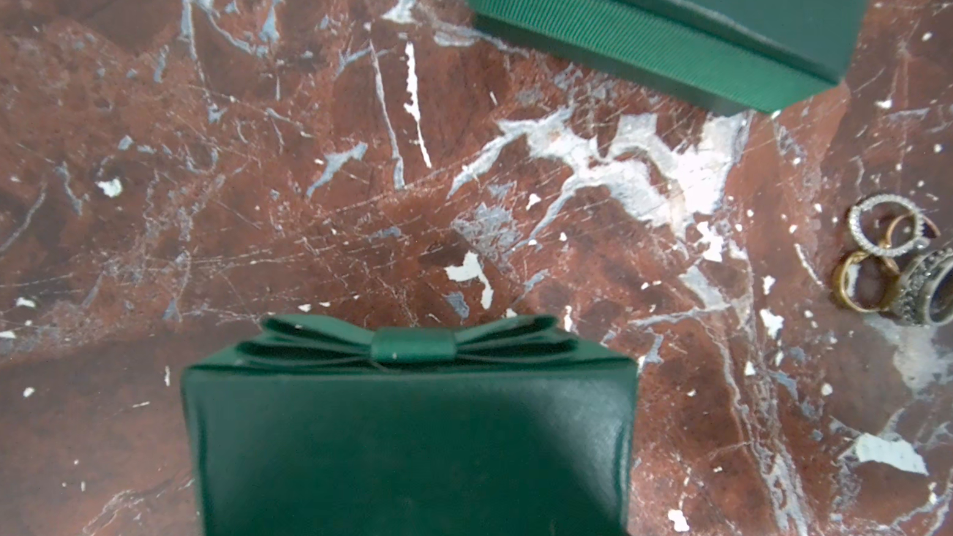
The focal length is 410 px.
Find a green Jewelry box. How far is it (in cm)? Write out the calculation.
Pixel: (412, 464)
Opposite edges: (198, 499), (626, 499)
Span in pixels = 626 - 198 = 428 px
Actual span ~ 8.0 cm
Depth = focal length * actual span / span in pixels = 410 * 8.0 / 428 = 7.7 cm
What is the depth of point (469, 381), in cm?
7.4
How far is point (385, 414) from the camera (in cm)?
7.4
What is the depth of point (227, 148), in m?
0.121
